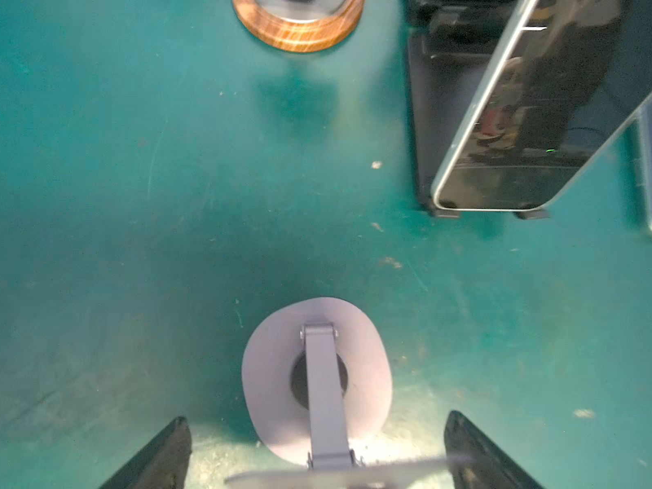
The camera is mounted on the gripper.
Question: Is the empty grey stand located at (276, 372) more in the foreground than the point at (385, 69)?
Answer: Yep.

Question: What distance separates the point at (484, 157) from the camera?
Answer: 13 cm.

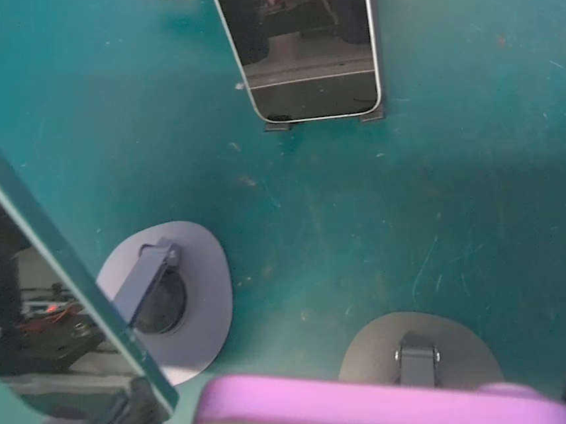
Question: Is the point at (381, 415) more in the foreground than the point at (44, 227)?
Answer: Yep.

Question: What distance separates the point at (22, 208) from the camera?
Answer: 14 cm.

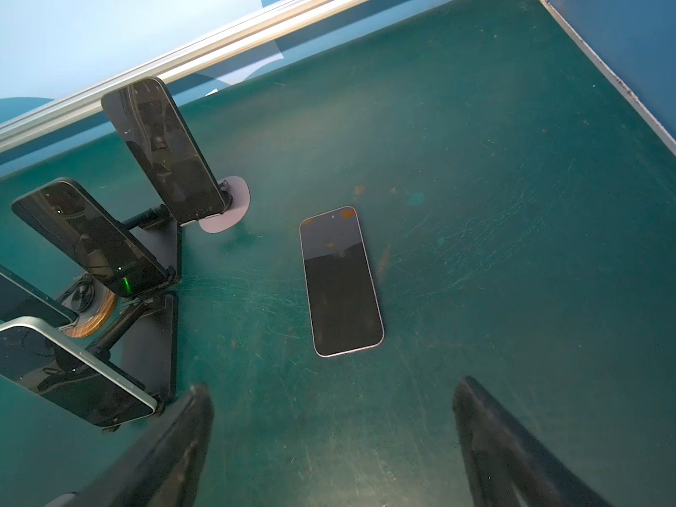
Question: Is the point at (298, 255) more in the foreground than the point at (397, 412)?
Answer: Nope.

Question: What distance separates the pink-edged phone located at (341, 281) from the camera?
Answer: 31 cm.

